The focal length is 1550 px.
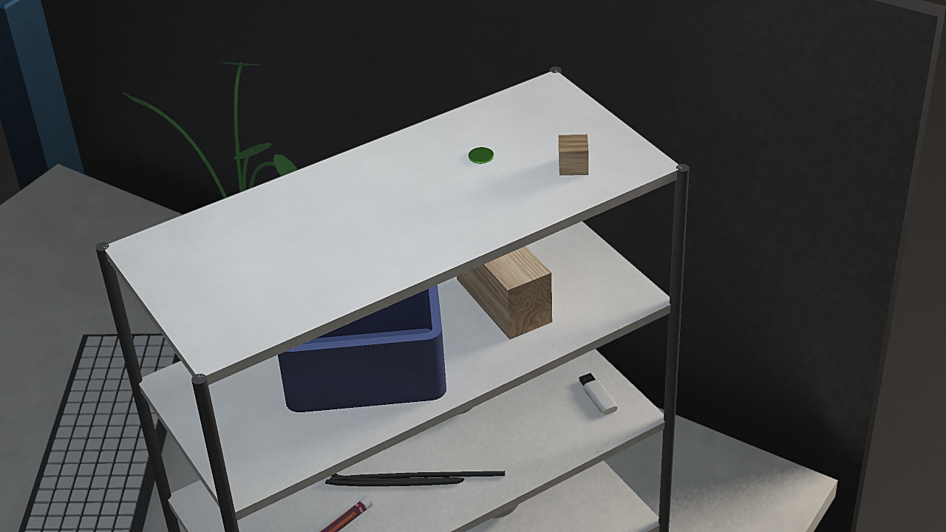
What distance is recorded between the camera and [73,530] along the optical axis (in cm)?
164.3

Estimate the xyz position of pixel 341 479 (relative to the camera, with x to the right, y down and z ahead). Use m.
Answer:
(-0.111, 0.181, 1.316)

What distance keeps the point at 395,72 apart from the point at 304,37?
0.13m

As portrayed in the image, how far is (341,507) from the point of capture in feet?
4.25

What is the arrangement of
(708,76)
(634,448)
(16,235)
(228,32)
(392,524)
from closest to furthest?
(392,524) < (708,76) < (634,448) < (228,32) < (16,235)

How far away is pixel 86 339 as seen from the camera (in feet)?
6.15

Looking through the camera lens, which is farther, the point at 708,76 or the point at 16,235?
the point at 16,235

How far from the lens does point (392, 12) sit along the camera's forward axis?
171.4 cm

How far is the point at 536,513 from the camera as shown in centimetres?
146.1

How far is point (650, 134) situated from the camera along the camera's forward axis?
1.60m

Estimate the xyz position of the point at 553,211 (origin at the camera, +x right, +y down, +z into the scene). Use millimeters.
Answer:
(59, -40, 1150)

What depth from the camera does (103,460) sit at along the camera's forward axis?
1.72 metres

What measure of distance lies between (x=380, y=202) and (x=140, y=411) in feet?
0.88

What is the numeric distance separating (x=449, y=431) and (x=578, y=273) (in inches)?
7.27

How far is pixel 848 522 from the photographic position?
1771mm

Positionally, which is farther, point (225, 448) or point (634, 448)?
point (634, 448)

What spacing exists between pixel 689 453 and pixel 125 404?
64.3 cm
